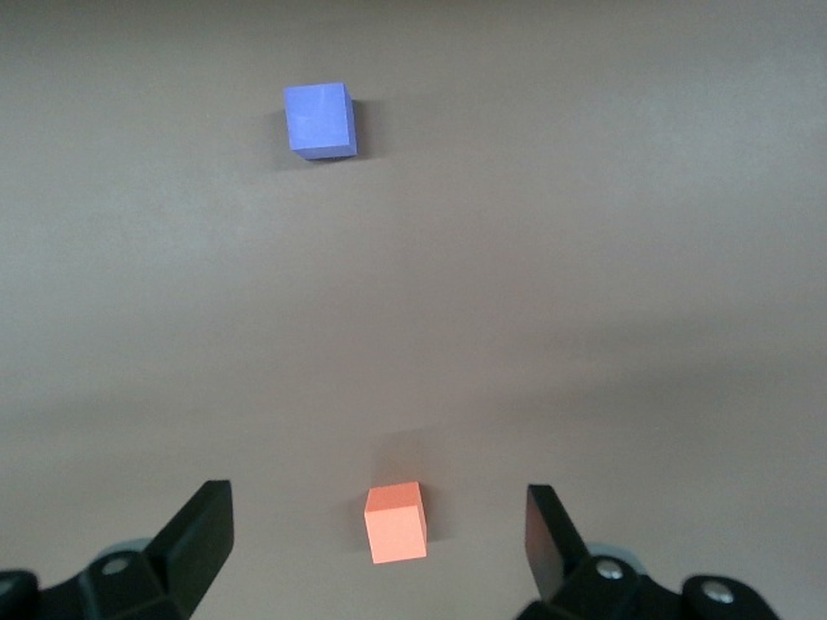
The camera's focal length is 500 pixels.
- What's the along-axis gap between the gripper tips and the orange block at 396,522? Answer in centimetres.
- ~36.9 cm
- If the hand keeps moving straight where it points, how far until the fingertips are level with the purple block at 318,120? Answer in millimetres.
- ~356 mm
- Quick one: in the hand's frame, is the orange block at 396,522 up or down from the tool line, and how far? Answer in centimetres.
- down by 21.9 cm
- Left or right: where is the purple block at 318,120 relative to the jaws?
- left
